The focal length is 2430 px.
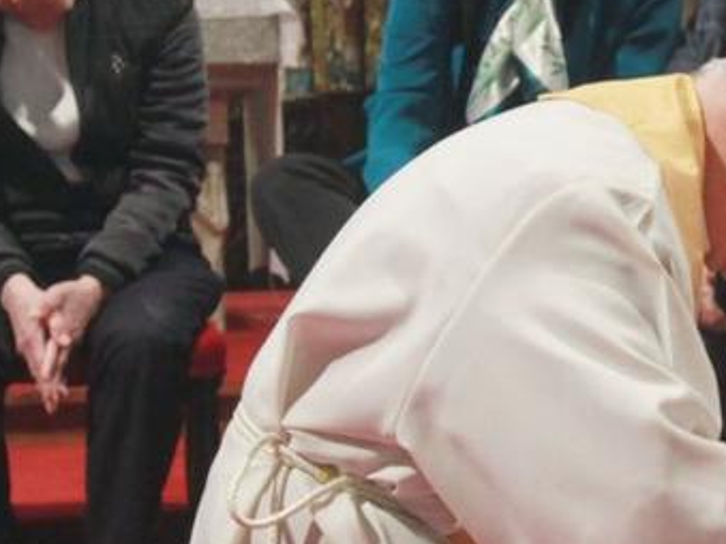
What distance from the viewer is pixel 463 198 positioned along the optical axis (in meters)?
2.63

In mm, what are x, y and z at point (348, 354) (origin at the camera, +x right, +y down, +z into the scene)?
(-17, 92, 2738)

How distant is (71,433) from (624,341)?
4403 millimetres

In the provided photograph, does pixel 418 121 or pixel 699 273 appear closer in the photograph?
pixel 699 273

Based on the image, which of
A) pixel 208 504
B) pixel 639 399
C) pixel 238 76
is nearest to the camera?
pixel 639 399

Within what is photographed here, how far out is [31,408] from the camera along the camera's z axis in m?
6.68

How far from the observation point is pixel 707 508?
250 cm

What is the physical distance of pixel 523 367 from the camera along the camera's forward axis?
2.49m

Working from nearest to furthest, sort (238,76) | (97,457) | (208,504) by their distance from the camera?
(208,504)
(97,457)
(238,76)

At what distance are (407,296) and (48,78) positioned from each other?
8.77ft

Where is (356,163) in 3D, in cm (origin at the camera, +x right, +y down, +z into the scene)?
(-1, -24, 547)

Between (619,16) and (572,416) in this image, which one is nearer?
(572,416)

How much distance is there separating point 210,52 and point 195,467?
1.90m

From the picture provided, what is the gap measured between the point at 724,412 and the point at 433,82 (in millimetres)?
934

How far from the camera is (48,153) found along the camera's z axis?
5146 mm

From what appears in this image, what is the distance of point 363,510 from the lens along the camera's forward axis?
276 cm

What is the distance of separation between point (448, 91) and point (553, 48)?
0.92ft

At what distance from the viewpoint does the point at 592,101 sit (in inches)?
112

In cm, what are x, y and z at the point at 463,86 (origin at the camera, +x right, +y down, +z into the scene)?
(21, -38, 506)

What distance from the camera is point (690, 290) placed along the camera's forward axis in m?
2.69

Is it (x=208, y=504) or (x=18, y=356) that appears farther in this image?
(x=18, y=356)

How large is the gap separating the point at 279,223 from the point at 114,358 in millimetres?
569

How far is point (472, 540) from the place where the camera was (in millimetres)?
2733
